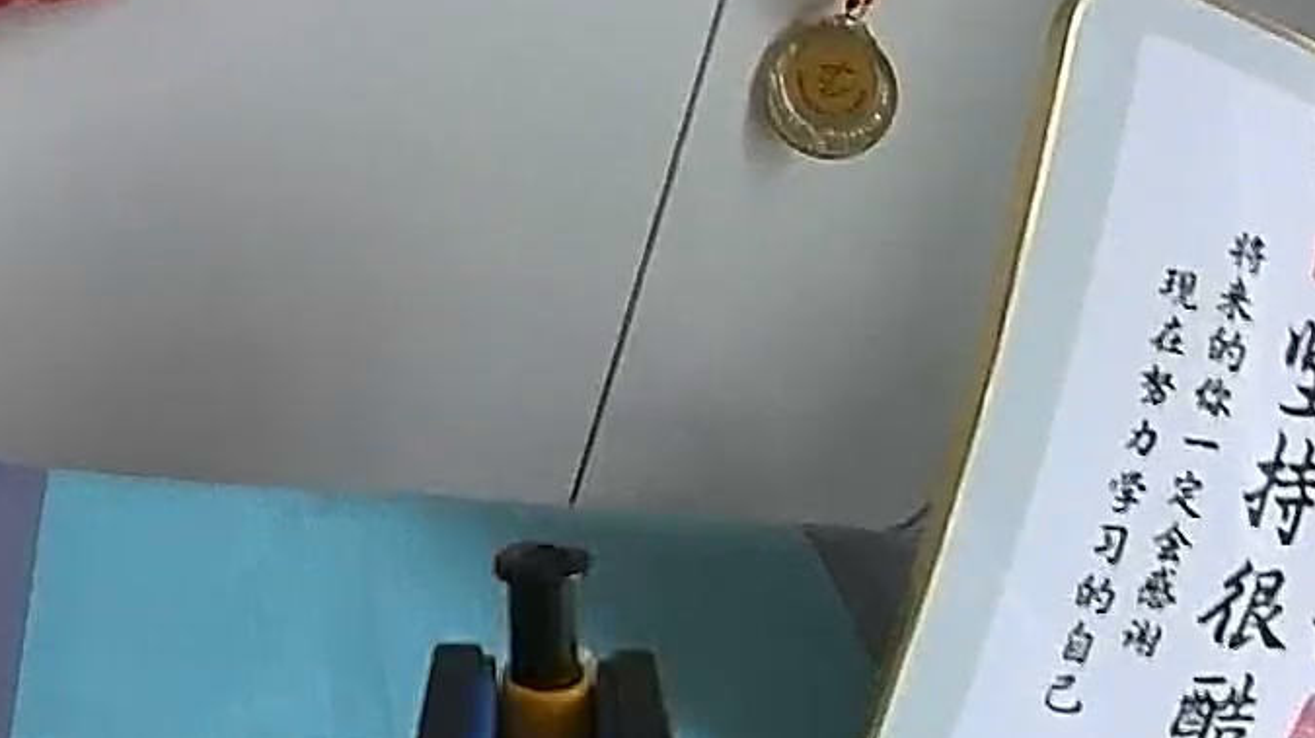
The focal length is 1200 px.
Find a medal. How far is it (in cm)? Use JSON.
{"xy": [828, 92], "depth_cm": 53.0}
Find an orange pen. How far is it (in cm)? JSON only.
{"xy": [548, 698], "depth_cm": 11.1}
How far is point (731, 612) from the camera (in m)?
0.363
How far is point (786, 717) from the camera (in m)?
0.327
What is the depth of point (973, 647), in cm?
28.1
